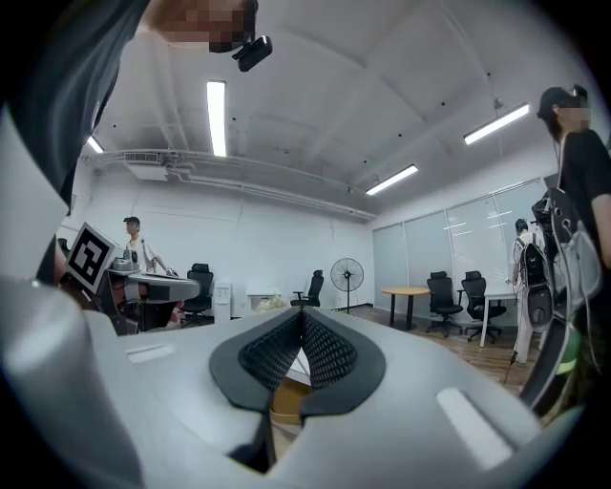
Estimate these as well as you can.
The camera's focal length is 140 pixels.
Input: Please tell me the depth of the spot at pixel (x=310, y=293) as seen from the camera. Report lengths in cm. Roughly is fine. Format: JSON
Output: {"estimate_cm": 333}
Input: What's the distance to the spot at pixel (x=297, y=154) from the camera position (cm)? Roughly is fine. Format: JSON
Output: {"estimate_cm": 334}
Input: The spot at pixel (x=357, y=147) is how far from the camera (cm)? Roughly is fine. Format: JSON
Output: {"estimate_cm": 296}
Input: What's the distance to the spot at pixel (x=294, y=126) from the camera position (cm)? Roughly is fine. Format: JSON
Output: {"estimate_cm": 255}
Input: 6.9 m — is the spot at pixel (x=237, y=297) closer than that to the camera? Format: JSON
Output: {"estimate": true}
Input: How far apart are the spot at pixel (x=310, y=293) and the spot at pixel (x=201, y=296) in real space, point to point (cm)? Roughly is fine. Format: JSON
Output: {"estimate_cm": 239}
